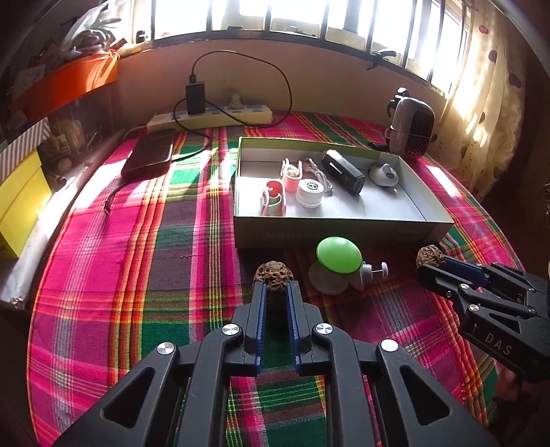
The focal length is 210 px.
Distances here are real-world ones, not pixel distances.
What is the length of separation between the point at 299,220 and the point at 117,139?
0.476 m

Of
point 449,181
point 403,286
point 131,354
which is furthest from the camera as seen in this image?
point 449,181

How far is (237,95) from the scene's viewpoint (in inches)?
14.97

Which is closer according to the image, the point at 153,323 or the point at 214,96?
the point at 153,323

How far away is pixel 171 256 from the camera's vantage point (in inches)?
6.39

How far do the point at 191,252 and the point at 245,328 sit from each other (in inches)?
4.12

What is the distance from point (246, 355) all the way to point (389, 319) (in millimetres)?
124

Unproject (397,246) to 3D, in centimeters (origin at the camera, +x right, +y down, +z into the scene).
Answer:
(12.6, 1.3, 19.3)

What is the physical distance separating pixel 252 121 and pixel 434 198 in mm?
346

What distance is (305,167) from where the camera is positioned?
0.838 ft

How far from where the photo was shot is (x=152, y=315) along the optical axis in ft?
0.415

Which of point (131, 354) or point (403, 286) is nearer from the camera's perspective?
point (131, 354)

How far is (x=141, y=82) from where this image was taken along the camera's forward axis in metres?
0.337

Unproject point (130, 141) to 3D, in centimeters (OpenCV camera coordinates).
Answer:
(-29.5, -18.9, 32.8)

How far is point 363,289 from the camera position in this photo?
0.148 metres

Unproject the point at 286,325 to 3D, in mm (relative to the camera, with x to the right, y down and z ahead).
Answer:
(8, 62, 135)

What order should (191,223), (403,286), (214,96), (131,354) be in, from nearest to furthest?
(131,354), (403,286), (191,223), (214,96)

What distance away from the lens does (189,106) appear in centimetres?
34.1

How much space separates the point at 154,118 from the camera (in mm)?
347

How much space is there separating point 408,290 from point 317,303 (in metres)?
0.090

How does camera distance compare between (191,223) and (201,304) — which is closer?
(201,304)

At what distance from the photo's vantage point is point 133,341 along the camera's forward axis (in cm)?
11.0

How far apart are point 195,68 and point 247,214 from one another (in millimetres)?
432
